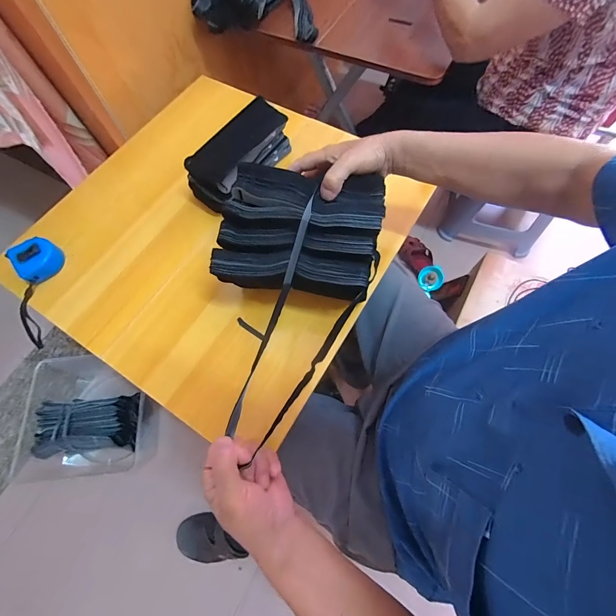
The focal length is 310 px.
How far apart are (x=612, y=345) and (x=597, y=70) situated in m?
0.667

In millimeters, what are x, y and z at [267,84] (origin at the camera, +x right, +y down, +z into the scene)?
(-139, -757, 1052)

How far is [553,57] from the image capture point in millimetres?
589

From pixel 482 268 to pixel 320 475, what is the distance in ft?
2.112

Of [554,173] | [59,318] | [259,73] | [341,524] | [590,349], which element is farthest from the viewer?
[259,73]

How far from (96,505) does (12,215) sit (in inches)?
48.93

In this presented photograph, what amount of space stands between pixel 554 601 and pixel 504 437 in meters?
0.094

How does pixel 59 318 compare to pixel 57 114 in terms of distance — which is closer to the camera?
pixel 59 318

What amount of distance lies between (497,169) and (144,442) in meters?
0.975

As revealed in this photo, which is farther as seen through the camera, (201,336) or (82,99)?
(82,99)

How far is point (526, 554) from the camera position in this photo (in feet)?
0.593

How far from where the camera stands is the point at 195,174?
506 mm

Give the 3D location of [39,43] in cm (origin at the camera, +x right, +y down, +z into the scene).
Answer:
(-49.2, -48.5, 56.9)

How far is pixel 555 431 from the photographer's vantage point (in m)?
0.200

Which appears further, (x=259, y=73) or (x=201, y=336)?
(x=259, y=73)

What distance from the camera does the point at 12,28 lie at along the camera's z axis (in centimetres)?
54.9

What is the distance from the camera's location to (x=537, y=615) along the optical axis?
0.538 feet

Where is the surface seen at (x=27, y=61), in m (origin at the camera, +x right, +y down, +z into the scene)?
(-0.539, -0.473, 0.597)

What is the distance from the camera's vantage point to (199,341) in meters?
0.473

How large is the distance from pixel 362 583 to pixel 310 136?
2.387 feet

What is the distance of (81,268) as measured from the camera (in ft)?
1.835

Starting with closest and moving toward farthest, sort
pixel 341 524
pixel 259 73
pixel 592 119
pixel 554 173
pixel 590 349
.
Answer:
1. pixel 590 349
2. pixel 554 173
3. pixel 341 524
4. pixel 592 119
5. pixel 259 73

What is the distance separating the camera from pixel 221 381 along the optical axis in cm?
45.0
